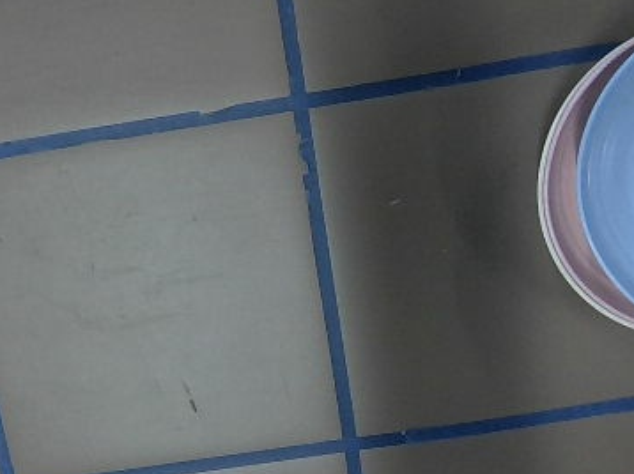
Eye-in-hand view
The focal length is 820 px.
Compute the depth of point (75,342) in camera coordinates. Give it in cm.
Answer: 55.2 centimetres
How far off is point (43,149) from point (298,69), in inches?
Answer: 6.8 inches
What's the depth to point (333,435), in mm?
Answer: 576 millimetres
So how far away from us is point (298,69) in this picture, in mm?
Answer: 518 millimetres
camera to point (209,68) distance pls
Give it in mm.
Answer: 515 millimetres
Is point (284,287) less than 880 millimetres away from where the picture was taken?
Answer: yep
